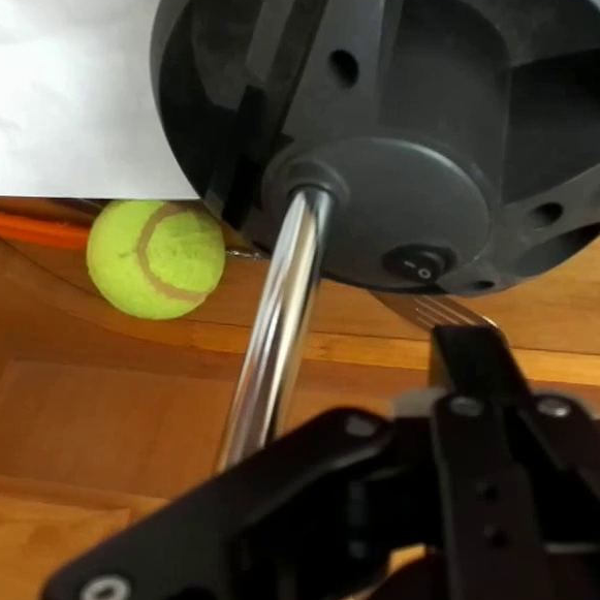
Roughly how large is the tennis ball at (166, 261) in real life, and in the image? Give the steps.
Actual size ≈ 6.3 cm
Endpoints: (84, 250), (223, 270)
Apparent size = sqrt((223 - 84)^2 + (270 - 250)^2) = 140 px
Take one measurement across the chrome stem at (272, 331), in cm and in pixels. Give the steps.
Actual size ≈ 1.3 cm
Endpoints: (253, 326), (303, 340)
Apparent size = sqrt((303 - 253)^2 + (340 - 326)^2) = 52 px
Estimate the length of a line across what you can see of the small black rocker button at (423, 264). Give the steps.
Actual size ≈ 1.9 cm
Endpoints: (385, 256), (446, 270)
Apparent size = sqrt((446 - 385)^2 + (270 - 256)^2) = 63 px
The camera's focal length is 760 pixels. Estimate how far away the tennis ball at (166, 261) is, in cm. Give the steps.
Depth = focal length * actual size / apparent size = 760 * 6.3 / 140 = 34.2 cm
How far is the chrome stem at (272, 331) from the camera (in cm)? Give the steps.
Depth = focal length * actual size / apparent size = 760 * 1.3 / 52 = 19.0 cm
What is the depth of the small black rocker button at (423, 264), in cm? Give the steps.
Depth = focal length * actual size / apparent size = 760 * 1.9 / 63 = 22.9 cm
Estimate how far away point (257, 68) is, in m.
0.20
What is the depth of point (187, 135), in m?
0.24
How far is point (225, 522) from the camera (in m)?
0.10
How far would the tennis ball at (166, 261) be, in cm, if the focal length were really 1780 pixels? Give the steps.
Depth = focal length * actual size / apparent size = 1780 * 6.3 / 140 = 80.1 cm
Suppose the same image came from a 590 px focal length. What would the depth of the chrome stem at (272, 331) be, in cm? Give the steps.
Depth = focal length * actual size / apparent size = 590 * 1.3 / 52 = 14.8 cm
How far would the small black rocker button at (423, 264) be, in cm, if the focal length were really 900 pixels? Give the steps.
Depth = focal length * actual size / apparent size = 900 * 1.9 / 63 = 27.1 cm
